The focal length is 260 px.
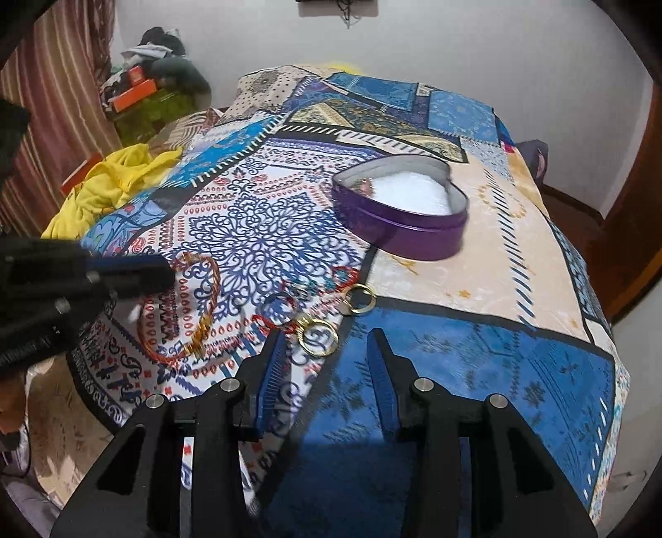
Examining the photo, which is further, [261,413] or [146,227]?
[146,227]

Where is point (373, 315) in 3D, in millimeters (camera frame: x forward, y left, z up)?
(132, -27, -22)

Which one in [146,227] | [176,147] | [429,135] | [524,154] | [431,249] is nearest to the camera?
[431,249]

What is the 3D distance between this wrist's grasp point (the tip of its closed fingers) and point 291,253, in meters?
0.069

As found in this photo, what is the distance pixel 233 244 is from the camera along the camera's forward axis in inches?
7.06

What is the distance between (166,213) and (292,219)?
0.114 m

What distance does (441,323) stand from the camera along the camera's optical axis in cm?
12.0

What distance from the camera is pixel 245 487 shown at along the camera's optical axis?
7.3cm

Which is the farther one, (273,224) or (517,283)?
(273,224)

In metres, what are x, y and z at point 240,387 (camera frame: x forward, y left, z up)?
(0.076, 0.027, -0.038)

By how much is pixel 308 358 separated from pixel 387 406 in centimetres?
5.4

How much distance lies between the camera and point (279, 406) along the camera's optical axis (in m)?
0.102

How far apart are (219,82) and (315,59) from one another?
671mm

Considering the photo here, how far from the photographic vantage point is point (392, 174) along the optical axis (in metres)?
0.200

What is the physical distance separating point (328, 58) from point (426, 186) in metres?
1.388

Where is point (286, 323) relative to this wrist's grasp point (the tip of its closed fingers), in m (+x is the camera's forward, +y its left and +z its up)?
(0.007, 0.020, 0.009)

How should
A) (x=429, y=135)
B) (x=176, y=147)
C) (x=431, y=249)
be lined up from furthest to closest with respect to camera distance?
(x=176, y=147) > (x=429, y=135) > (x=431, y=249)

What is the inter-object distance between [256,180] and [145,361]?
19.4 cm

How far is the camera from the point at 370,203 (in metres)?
0.154

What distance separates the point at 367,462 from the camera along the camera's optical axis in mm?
82

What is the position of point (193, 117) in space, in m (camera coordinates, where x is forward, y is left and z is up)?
(0.881, 0.578, 0.701)

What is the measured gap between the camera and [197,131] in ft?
2.709

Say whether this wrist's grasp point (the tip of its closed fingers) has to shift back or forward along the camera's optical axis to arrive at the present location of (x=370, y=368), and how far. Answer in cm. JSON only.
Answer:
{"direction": "back", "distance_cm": 2.1}

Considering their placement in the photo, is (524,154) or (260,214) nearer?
(260,214)

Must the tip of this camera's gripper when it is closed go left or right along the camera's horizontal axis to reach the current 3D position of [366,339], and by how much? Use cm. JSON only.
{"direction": "right", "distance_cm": 2.1}

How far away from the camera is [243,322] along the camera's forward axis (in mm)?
138
